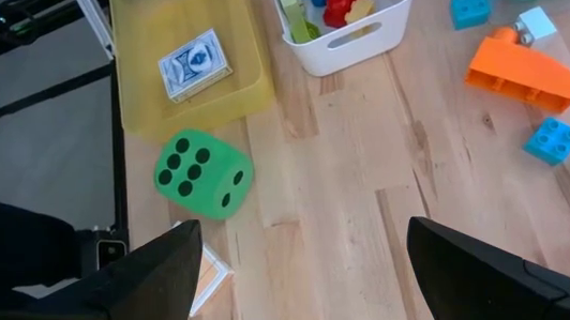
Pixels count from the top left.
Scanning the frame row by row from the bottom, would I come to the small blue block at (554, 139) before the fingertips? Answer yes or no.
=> No.
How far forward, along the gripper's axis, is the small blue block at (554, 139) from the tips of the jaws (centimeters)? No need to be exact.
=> ~21 cm.
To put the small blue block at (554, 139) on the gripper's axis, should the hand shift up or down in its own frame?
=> Down.
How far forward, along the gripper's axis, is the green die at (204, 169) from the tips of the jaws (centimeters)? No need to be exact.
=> ~24 cm.
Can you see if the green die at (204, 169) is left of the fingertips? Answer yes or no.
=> Yes.
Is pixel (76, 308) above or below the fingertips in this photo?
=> Below.
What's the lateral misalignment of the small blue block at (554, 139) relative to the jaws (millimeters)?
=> 240 mm right.
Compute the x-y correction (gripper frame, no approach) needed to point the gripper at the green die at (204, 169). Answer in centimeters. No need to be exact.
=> 9 cm left and 6 cm down.
